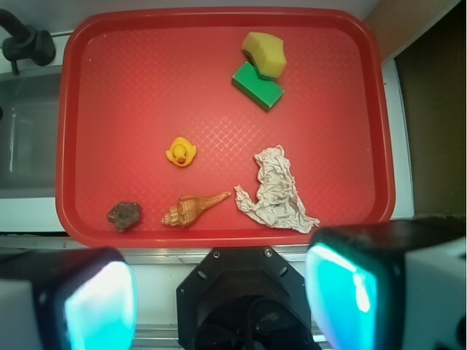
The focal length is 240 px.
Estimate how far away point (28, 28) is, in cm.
27.1
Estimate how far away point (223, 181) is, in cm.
29.1
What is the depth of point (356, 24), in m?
0.300
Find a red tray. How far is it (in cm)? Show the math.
Position in the image: (73, 130)
Edge pixels: (58, 132), (386, 121)
Size in the image = √((386 - 58)² + (132 - 121)²) = 328 px
Physical size ≈ 40.3 cm
Depth = focal length · physical size / size in the image = 240 · 40.3 / 328 = 29.5 cm
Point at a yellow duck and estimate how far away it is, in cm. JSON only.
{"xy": [181, 152], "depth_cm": 27.7}
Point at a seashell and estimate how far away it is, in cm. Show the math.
Position in the image: (191, 209)
Edge pixels: (187, 196), (201, 215)
Size in the image = √((201 - 187)² + (215 - 196)²) = 24 px
Physical size ≈ 2.6 cm
Depth = focal length · physical size / size in the image = 240 · 2.6 / 24 = 26.0 cm
